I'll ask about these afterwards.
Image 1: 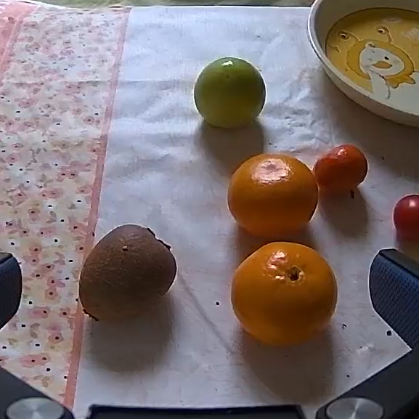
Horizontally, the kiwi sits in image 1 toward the left.
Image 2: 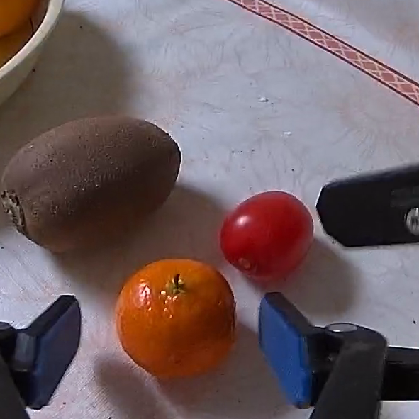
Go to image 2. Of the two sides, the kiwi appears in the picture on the left.
